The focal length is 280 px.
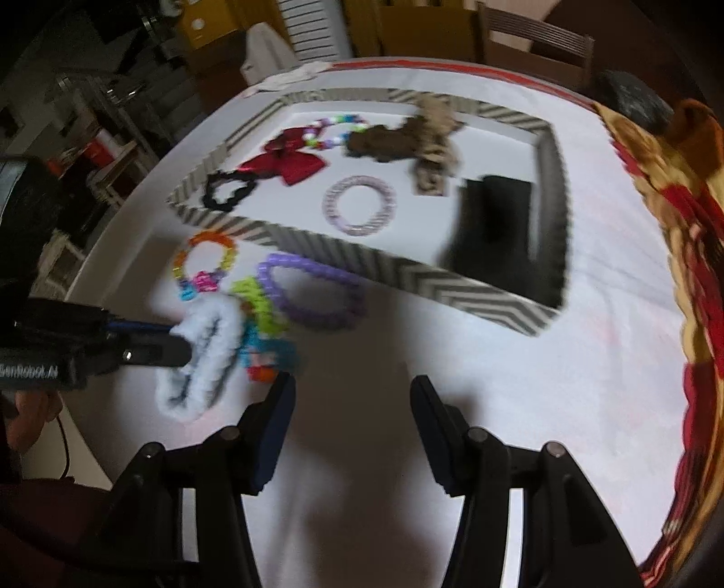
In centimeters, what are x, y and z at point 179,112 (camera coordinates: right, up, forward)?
(-155.7, 180.5, 168.4)

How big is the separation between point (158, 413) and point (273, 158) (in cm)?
24.4

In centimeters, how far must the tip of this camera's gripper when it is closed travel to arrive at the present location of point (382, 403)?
2.4

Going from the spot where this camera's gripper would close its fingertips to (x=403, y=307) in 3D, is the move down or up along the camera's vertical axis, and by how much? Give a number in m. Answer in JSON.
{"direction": "up", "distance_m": 0.038}

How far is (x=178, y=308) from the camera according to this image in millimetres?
198

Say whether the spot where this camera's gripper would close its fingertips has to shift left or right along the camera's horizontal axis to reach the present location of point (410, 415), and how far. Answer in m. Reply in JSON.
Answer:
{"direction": "right", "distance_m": 0.030}

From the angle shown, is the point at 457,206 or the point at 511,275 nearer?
the point at 511,275

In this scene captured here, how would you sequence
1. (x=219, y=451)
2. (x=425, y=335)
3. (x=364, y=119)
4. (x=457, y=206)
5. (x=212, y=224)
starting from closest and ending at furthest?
(x=219, y=451) < (x=425, y=335) < (x=457, y=206) < (x=212, y=224) < (x=364, y=119)

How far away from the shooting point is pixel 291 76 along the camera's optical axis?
0.415 metres

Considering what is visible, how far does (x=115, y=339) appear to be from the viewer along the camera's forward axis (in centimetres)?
10.1

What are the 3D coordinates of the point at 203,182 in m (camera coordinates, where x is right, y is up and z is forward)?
(-0.157, 0.137, 0.245)

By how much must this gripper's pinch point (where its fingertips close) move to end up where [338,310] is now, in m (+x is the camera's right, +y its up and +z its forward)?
(-0.008, 0.036, 0.039)

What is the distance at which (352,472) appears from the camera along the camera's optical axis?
128 millimetres

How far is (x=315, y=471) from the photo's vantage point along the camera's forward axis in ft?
0.430

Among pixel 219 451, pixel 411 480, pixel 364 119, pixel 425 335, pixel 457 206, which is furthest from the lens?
pixel 364 119

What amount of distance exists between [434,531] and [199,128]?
0.662 meters

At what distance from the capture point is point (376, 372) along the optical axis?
0.149m

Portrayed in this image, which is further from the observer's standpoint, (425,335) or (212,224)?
(212,224)

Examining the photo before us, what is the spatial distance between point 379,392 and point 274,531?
10.5 cm

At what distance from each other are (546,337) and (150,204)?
0.469 m

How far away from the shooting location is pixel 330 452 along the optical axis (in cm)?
13.4

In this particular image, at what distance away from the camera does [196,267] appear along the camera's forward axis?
0.696ft

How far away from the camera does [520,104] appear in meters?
0.258

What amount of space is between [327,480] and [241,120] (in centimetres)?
49.4

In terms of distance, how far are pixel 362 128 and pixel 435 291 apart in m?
0.212

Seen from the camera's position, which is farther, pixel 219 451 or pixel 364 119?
pixel 364 119

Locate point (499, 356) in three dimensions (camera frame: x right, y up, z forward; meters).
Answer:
(0.083, -0.026, 0.138)
